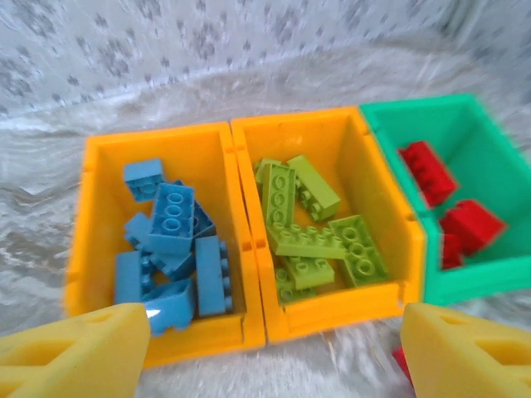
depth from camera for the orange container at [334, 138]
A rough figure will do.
12 inches
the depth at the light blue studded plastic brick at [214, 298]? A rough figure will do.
10 inches
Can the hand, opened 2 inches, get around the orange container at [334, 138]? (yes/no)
No
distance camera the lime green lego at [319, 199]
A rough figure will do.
12 inches
